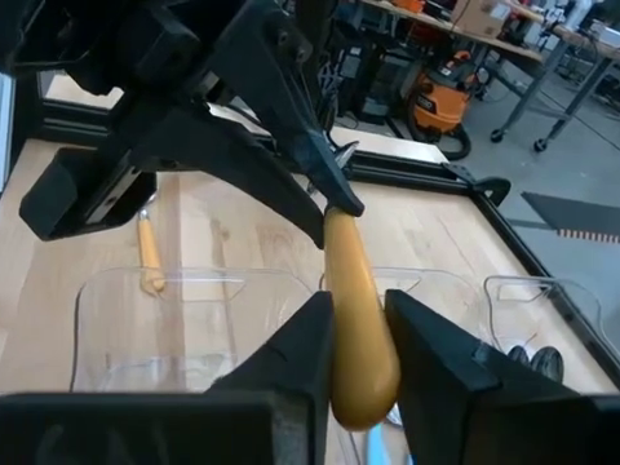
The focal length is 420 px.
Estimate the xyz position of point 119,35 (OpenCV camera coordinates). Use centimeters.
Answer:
(-6.3, -6.5, 13.9)

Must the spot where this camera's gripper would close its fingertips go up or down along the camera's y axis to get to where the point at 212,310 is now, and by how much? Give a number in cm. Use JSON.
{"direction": "down", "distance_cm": 5.9}

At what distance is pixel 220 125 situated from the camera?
0.495 ft

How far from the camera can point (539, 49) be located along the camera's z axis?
3.28 metres

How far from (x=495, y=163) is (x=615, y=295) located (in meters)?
1.23

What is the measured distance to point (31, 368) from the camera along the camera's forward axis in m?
0.33

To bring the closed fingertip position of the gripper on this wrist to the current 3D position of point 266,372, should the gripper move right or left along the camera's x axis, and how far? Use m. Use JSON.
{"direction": "left", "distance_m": 0.019}

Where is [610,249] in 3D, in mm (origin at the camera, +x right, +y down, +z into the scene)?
(1977, 115, 2696)

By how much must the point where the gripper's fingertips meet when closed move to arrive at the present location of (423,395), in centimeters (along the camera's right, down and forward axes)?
(0.8, 1.1, -3.3)

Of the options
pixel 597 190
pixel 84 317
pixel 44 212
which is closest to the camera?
pixel 44 212

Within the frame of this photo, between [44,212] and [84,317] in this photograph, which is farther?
[84,317]

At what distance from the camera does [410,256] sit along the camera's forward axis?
587 mm

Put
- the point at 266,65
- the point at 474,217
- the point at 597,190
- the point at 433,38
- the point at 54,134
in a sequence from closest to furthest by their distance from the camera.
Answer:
the point at 266,65 → the point at 54,134 → the point at 474,217 → the point at 433,38 → the point at 597,190

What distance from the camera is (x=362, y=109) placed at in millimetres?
2833

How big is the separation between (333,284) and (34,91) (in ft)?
1.73

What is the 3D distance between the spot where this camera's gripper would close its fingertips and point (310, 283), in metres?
0.38

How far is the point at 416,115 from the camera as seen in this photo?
9.663 ft

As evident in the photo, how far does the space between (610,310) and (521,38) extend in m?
2.17

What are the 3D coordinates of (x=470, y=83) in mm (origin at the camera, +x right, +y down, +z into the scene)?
(1199, -1112, 3089)

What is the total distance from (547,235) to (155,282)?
271.8 cm

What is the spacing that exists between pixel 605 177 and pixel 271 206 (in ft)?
14.35

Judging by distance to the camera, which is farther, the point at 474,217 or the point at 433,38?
the point at 433,38

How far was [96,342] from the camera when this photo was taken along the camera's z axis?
1.176ft

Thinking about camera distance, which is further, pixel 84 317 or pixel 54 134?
pixel 54 134

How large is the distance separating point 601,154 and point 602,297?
2460 mm

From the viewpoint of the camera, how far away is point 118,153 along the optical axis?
0.16m

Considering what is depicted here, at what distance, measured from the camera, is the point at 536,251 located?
2.41 metres
